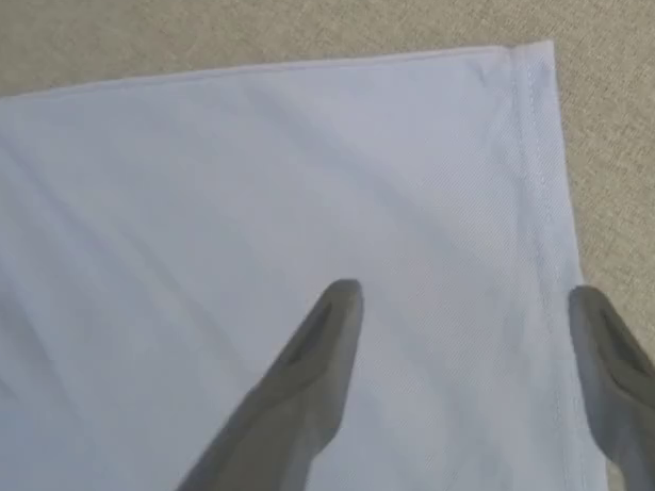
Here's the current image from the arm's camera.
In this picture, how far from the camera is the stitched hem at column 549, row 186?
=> 0.197 meters
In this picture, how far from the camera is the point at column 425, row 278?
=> 0.203 meters
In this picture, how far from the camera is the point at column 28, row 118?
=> 0.240 meters
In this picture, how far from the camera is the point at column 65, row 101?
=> 0.238 meters
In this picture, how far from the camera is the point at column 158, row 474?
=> 0.221 meters
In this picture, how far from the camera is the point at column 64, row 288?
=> 0.233 meters
